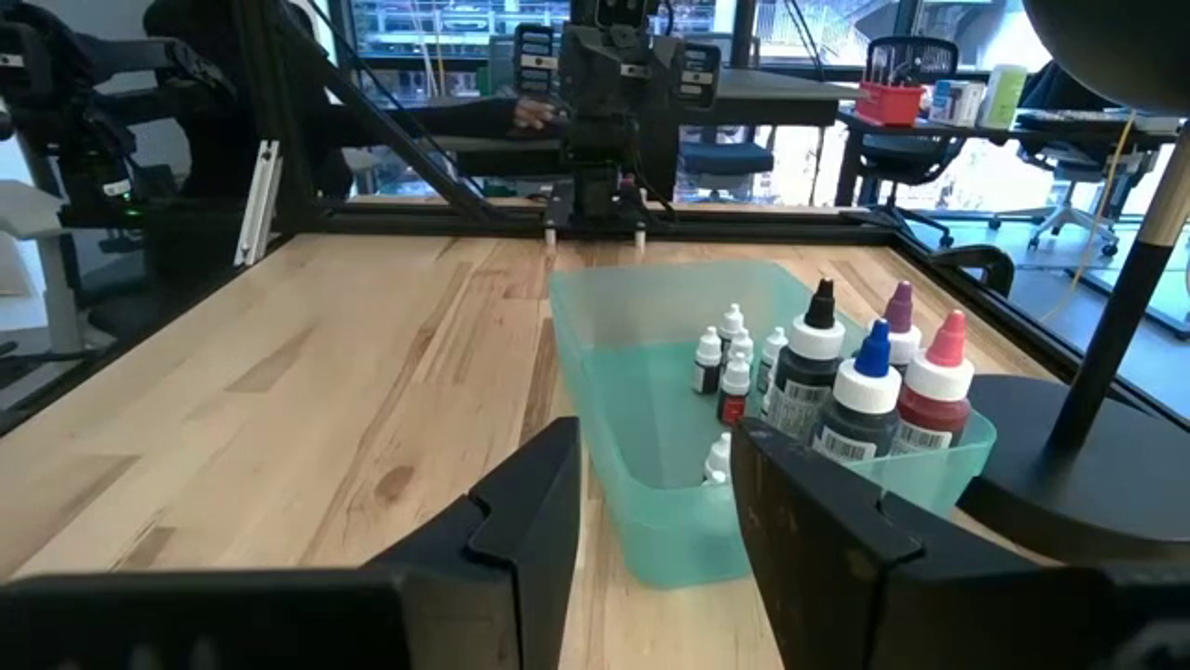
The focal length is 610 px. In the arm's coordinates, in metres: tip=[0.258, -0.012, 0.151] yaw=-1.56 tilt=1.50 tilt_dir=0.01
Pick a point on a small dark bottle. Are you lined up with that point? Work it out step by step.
Small dark bottle: pixel (807, 361)
Going straight down, the gripper lands: below the image
Error right in the image ~ 0.095 m
Error up in the image ~ 0.189 m
Image right, in the arm's axes = (cos(yaw), sin(yaw)) = (cos(-1.56), sin(-1.56)) = (0.011, -1.000)
Image up, in the arm's axes = (-sin(yaw), cos(yaw)) = (1.000, 0.011)
Move = error right * image right + error up * image up = 0.095 * (0.011, -1.000) + 0.189 * (1.000, 0.011) = (0.190, -0.093) m
Goal = tip + move = (0.258, -0.012) + (0.190, -0.093) = (0.448, -0.105) m
Distance to move = sqrt(0.190**2 + (-0.093)**2) = 0.212 m
Lined up (within 0.02 m)? 0.212 >= 0.02, so no
